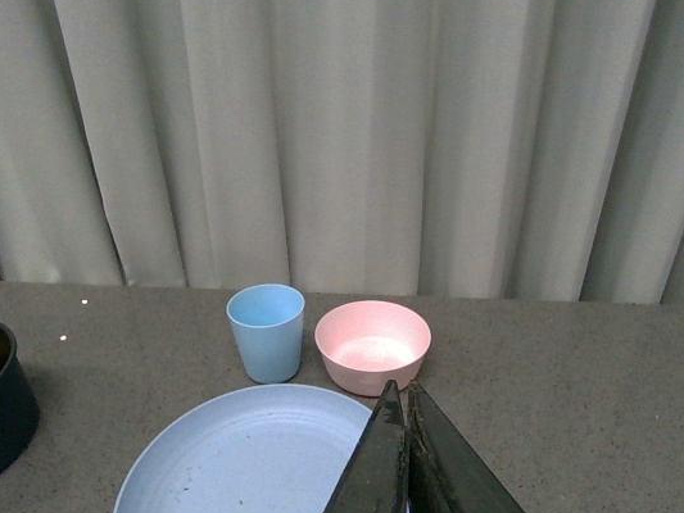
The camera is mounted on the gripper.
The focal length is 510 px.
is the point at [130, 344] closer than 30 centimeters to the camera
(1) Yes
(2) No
2
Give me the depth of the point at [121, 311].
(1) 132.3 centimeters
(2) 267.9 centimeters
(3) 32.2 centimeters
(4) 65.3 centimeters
4
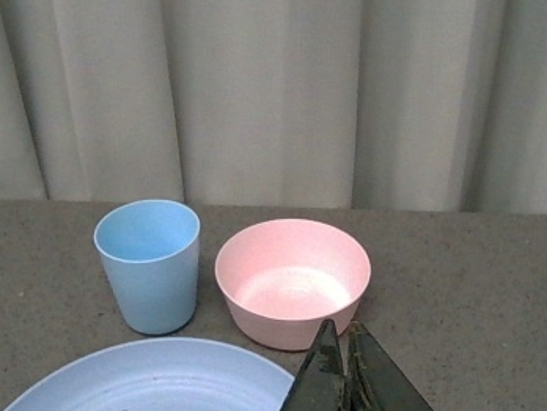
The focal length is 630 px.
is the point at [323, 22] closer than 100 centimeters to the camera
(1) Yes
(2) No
1
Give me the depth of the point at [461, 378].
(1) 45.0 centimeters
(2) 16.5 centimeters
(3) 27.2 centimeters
1
